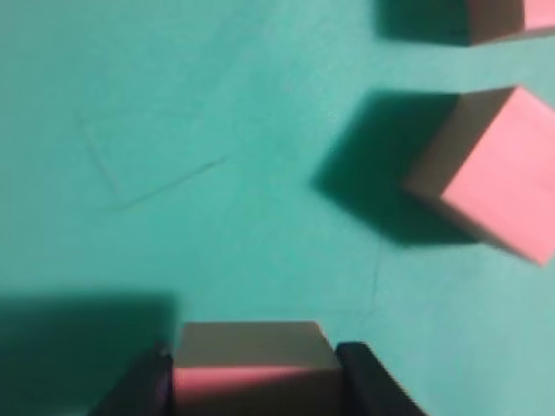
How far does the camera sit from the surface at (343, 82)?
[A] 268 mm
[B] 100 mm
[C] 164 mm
[C] 164 mm
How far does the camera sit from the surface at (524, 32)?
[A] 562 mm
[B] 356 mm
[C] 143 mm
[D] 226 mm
[C] 143 mm
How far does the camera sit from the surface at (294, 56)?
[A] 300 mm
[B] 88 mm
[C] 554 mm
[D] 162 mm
[D] 162 mm
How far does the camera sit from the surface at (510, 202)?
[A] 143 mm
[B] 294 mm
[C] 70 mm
[A] 143 mm
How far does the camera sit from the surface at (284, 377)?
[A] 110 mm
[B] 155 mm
[A] 110 mm
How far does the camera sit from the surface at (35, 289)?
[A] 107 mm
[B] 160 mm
[B] 160 mm
